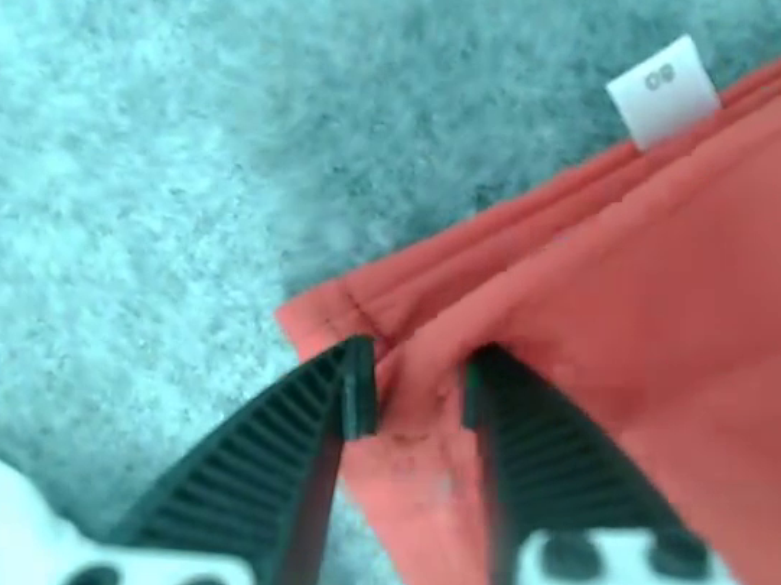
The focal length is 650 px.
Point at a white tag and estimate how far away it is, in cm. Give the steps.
Pixel: (666, 93)
Edge pixels: (646, 61), (683, 128)
Size in pixels = √((683 − 646)² + (128 − 61)²) = 77 px
Physical size ≈ 1.4 cm
Distance from the camera = focal length × physical size / size in pixels = 650 × 1.4 / 77 = 11.8 cm
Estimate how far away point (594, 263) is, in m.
0.120
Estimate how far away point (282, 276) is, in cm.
13.5
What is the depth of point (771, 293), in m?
0.119
